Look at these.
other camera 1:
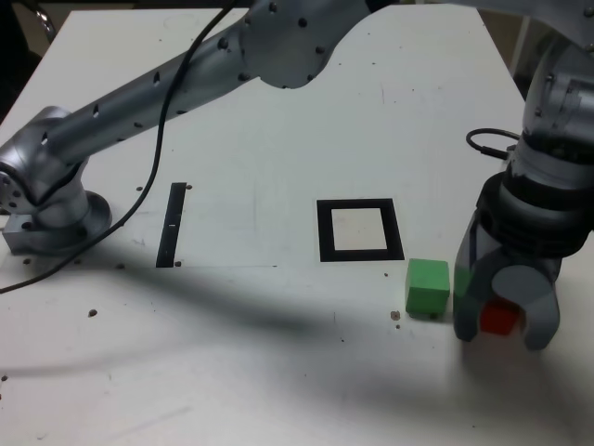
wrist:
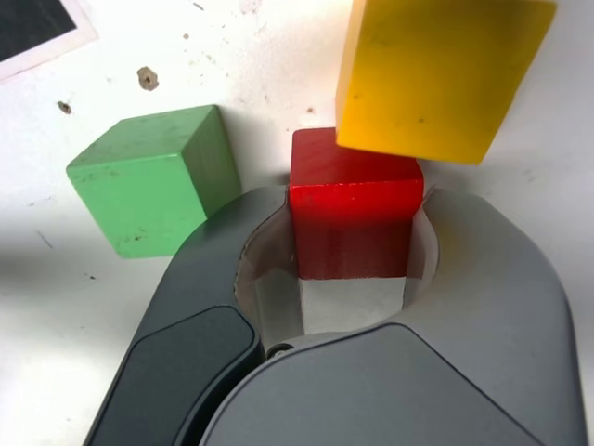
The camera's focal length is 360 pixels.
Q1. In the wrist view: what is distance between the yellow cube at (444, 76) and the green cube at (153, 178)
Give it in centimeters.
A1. 8 cm.

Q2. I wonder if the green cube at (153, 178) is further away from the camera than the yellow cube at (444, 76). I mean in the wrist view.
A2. Yes.

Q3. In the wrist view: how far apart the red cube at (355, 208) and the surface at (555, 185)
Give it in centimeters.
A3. 9 cm.

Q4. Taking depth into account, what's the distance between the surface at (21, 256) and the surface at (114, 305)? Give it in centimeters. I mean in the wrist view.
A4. 6 cm.

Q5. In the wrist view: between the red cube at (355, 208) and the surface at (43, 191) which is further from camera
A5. The surface at (43, 191).

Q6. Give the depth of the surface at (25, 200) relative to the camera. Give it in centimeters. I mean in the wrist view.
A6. 17 cm.

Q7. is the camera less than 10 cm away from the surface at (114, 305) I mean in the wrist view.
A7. No.

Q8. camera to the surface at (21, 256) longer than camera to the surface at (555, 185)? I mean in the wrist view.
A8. Yes.

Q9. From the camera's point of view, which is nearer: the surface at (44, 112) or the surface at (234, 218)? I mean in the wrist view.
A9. The surface at (234, 218).

